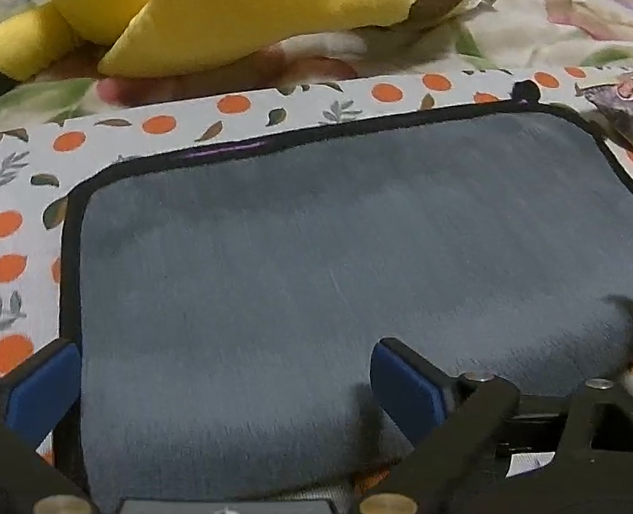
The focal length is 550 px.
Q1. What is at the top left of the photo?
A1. It is part of something bright yellow that looks like a soft toy.

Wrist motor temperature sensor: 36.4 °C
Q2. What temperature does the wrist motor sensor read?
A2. The wrist motor sensor reads 36.4 °C.

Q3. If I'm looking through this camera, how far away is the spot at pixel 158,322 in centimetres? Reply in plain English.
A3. The depth at the spot at pixel 158,322 is 20 cm.

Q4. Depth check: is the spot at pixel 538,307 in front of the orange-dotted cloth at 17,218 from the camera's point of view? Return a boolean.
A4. True

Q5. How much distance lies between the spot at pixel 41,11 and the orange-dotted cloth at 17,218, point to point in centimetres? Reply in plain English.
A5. Between the spot at pixel 41,11 and the orange-dotted cloth at 17,218, the distance is 25 cm.

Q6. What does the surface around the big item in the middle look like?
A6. It is a white sheet patterned with orange spots and small leaves, lying on a flowery fabric.

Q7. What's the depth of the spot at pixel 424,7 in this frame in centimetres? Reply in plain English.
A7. The spot at pixel 424,7 is at a depth of 41 cm.

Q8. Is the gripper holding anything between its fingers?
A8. No, its fingers are open

